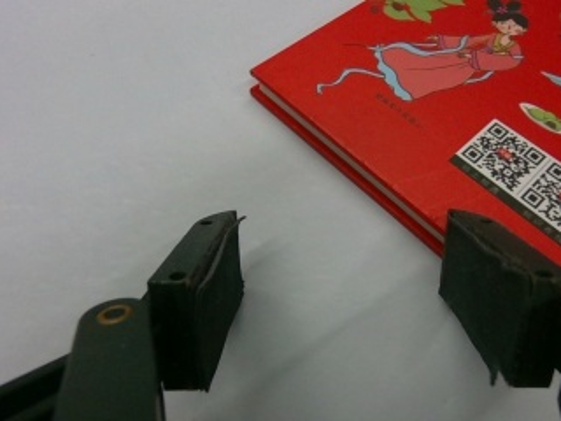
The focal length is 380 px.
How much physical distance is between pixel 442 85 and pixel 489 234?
0.069m

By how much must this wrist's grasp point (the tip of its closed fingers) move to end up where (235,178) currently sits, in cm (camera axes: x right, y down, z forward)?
(-3.4, -1.8, 1.4)

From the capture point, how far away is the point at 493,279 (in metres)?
0.068

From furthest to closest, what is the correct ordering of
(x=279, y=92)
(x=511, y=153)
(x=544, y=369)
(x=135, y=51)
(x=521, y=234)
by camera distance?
(x=135, y=51)
(x=279, y=92)
(x=511, y=153)
(x=521, y=234)
(x=544, y=369)

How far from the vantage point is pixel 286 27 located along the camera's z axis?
0.160 m

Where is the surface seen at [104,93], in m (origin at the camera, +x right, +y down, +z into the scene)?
(-0.066, -0.044, 0.149)

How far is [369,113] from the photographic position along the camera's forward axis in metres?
0.120

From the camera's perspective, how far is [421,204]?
104 mm

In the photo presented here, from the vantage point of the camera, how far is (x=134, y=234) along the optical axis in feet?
0.393

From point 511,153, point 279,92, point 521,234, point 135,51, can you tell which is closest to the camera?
point 521,234

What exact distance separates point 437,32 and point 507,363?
119 mm

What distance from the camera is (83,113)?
14.5 centimetres

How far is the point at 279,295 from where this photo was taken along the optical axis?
10.7cm

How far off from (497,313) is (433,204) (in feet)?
0.137

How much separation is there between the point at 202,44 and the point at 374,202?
0.098 metres

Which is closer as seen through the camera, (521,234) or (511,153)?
(521,234)

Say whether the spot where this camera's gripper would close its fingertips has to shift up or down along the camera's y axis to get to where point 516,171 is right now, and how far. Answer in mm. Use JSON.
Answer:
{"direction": "up", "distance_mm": 18}

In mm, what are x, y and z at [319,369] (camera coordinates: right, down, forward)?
(10, 41, 98)

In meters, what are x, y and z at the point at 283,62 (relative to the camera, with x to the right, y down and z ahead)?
(0.001, -0.052, 0.134)

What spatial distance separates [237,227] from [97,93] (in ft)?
0.311

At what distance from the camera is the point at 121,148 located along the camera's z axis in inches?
5.35

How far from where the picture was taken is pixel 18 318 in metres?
0.111

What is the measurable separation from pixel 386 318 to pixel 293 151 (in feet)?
0.203

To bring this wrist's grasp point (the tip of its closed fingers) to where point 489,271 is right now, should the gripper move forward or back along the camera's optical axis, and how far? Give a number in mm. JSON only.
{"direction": "back", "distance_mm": 44}

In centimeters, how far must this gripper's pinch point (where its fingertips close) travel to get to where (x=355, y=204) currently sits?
1.2

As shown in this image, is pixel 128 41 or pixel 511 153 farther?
pixel 128 41

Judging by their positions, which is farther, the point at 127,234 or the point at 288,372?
the point at 127,234
